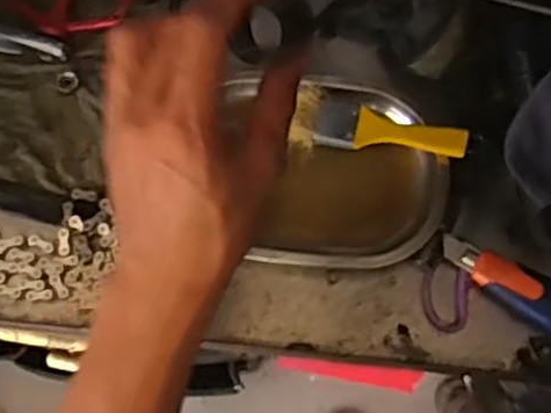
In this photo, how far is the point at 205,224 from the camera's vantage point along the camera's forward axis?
0.332 meters

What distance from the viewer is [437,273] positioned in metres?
0.598

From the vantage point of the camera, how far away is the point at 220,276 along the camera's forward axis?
348 millimetres

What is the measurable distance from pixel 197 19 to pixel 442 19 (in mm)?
345

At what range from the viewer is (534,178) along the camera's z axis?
0.552m

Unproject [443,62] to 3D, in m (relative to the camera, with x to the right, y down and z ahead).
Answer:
(0.134, -0.119, 0.608)

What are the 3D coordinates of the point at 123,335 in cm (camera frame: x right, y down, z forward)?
(-7.0, 5.7, 34.7)

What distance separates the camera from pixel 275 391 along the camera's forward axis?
4.549 feet

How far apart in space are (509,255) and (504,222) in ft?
0.086

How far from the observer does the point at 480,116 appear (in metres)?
0.608

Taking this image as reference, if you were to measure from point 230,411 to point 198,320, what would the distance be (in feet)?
3.480

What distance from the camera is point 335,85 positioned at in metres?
0.609

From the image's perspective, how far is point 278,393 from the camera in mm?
1388

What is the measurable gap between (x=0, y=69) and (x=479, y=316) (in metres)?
0.445

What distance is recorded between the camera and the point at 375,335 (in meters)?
0.588

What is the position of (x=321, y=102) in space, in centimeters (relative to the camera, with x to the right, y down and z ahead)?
(3.6, -8.6, 60.2)

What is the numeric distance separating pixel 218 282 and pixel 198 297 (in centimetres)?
1.1
